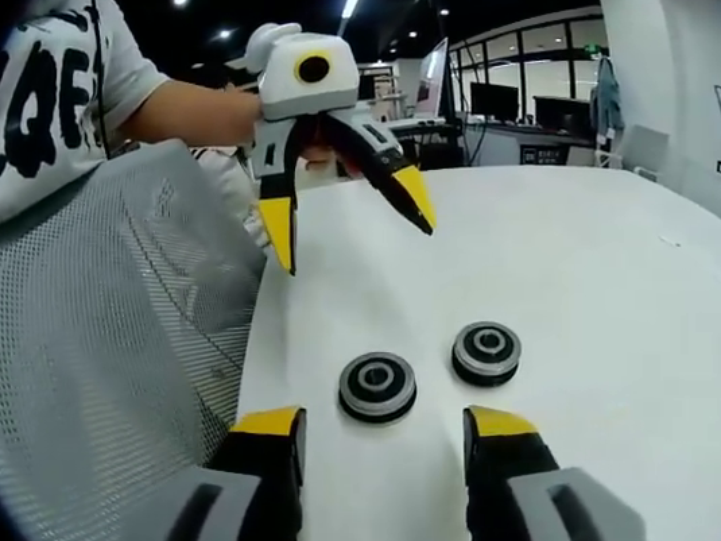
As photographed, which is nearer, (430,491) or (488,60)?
(430,491)

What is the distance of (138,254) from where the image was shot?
16.9cm

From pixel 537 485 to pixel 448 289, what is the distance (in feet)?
0.665

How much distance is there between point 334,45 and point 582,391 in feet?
0.943

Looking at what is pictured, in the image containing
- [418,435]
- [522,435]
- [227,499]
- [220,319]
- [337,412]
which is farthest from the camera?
[220,319]

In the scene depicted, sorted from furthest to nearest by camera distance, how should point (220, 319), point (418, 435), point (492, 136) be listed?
point (492, 136), point (220, 319), point (418, 435)

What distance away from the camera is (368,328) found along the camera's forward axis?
213 millimetres

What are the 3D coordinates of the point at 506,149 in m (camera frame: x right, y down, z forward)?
(1.090, -0.930, 1.824)

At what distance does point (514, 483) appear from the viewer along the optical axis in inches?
1.87

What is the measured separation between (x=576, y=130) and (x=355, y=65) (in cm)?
254.1

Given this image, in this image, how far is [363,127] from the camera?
196 millimetres

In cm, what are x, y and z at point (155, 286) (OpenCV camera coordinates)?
(-15.3, 1.1, 17.3)

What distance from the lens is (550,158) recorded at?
5.537ft

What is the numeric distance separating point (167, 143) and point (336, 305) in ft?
0.849

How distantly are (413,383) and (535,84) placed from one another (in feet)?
13.933

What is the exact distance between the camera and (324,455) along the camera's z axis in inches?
5.08

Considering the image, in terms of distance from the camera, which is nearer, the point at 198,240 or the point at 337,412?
the point at 337,412

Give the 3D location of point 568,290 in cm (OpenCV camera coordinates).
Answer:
(18.8, 1.8, 21.0)

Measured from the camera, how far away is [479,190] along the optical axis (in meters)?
0.475

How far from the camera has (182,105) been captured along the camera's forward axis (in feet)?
0.885

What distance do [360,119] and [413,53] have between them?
5287mm

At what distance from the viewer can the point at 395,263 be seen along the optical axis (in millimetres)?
291

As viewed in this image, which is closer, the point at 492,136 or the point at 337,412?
the point at 337,412
